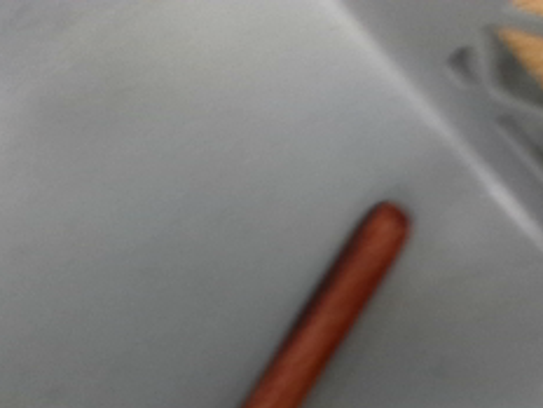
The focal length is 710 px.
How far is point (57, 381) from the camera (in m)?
0.155
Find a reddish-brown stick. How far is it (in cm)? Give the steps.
Position in the image: (279, 388)
Opposite edges: (261, 378), (300, 404)
Size in pixels = sqrt((300 - 261)**2 + (404 - 378)**2) = 47 px
Physical size ~ 1.1 cm
Depth = focal length * physical size / size in pixels = 710 * 1.1 / 47 = 16.6 cm
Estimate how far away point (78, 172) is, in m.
0.160
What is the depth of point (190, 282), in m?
0.164
